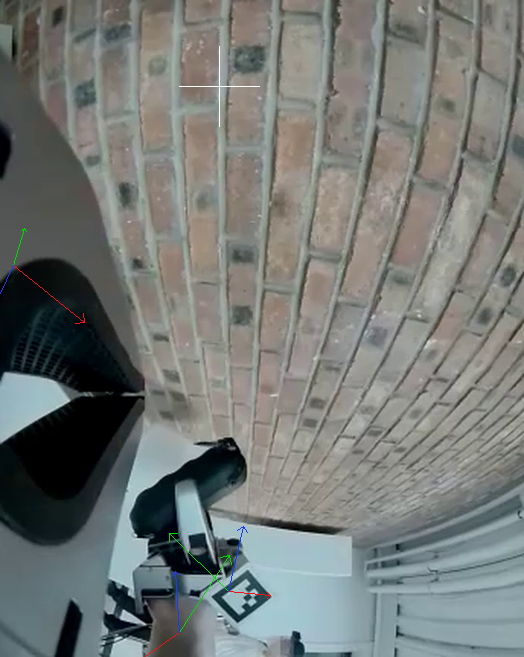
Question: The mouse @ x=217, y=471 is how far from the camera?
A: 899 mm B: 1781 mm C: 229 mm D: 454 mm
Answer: C

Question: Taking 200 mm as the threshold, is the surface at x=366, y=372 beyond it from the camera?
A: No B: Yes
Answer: B

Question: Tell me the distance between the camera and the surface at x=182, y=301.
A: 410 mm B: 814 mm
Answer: A

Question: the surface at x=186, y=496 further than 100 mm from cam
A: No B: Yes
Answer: B

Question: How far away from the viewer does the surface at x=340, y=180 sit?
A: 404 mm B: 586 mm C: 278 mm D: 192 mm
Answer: C

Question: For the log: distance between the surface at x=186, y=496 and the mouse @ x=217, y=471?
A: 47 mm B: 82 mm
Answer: A

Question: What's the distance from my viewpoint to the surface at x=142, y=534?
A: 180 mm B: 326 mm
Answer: A

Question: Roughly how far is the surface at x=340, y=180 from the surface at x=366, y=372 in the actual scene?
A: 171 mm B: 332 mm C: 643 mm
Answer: B

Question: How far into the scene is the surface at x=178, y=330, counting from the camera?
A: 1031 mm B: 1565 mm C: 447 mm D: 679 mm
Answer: C

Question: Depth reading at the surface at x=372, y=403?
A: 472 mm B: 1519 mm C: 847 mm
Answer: A

